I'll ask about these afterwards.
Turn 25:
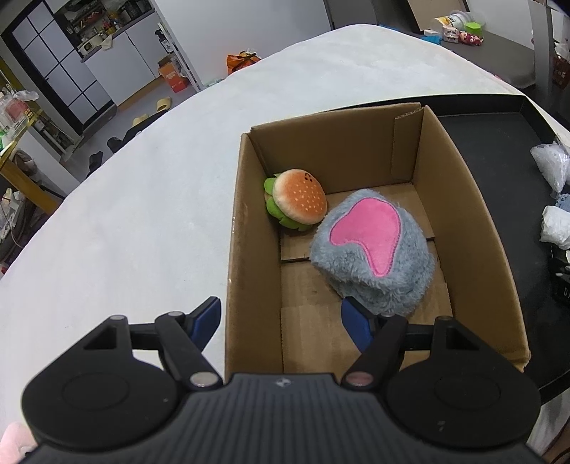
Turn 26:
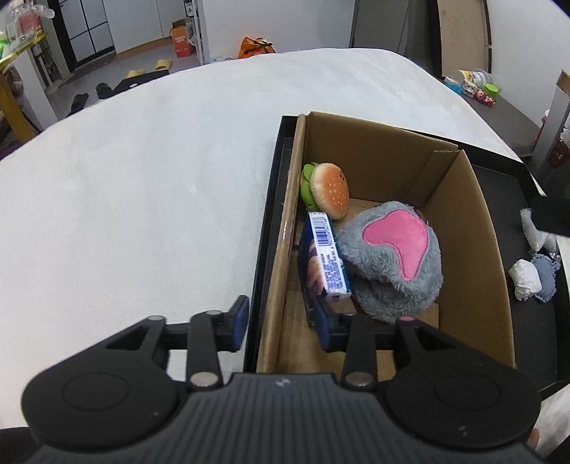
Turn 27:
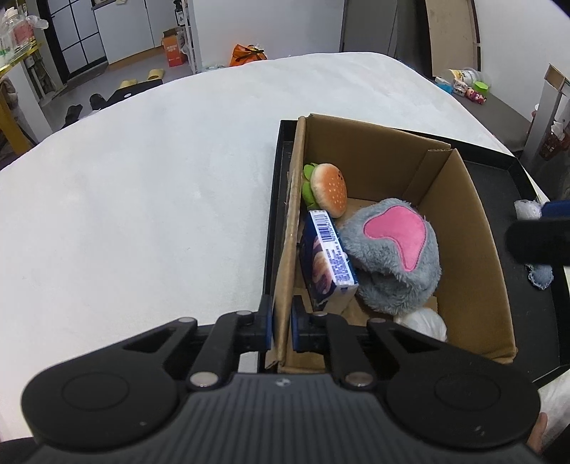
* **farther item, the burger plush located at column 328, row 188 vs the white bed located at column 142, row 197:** white bed
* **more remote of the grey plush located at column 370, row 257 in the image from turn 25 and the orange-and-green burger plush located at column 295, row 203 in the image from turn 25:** orange-and-green burger plush
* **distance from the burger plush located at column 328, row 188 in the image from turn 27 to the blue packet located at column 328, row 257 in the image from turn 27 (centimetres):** 7.2
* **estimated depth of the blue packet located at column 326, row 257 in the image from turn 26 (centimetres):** 17.0
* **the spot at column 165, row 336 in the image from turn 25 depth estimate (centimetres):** 7.8
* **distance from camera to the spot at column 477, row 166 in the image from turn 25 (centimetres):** 23.2
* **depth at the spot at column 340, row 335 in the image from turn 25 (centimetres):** 19.1
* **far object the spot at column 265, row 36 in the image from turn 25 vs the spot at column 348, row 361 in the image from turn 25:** spot at column 265, row 36 in the image from turn 25
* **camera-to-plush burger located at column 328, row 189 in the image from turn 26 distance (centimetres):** 21.2
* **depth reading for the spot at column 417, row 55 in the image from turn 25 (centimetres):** 36.7
